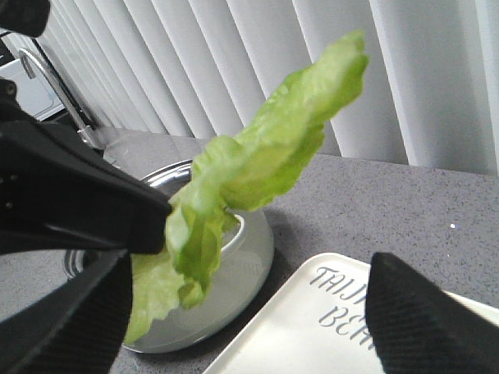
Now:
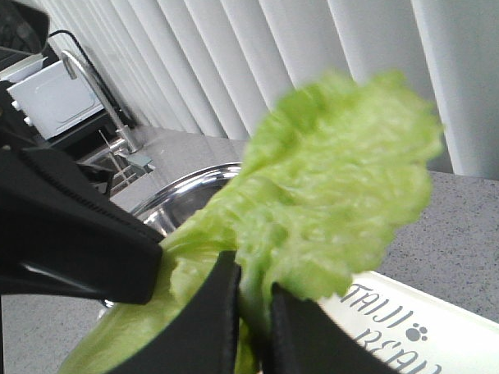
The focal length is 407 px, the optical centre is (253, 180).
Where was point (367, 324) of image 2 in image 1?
[335, 302]
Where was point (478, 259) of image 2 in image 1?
[432, 239]
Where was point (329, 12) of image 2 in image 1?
[293, 14]
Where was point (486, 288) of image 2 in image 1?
[439, 264]
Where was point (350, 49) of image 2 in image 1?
[314, 49]
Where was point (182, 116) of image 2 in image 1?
[147, 116]
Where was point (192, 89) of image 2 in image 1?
[158, 89]
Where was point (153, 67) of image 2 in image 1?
[117, 67]
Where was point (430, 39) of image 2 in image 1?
[386, 40]
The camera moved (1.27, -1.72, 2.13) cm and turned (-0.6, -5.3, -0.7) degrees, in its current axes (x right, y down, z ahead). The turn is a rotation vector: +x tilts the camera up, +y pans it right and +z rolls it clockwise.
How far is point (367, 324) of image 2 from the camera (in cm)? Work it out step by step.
In image 1: (335, 302)
Lens distortion: small
Without the rotation = (335, 302) rotated by (0.6, 5.3, 0.7) degrees = (373, 301)
Shift in y = 301 - 324 = -23 px
Pixels from centre = 301 - 180 = 121 px
Depth = (focal length * move down - pixels from centre * move ahead) / shift = (407 * (-1.72) - 121 * 2.13) / (-23) = (-700.04 - 257.73) / (-23) = -957.77 / (-23) = 41.6 cm
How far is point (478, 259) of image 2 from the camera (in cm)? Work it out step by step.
In image 1: (432, 239)
Lens distortion: small
Without the rotation = (432, 239) rotated by (0.6, 5.3, 0.7) degrees = (478, 240)
Shift in y = 240 - 259 = -19 px
Pixels from centre = 240 - 180 = 60 px
Depth = (focal length * move down - pixels from centre * move ahead) / shift = (407 * (-1.72) - 60 * 2.13) / (-19) = (-700.04 - 127.8) / (-19) = -827.84 / (-19) = 43.6 cm
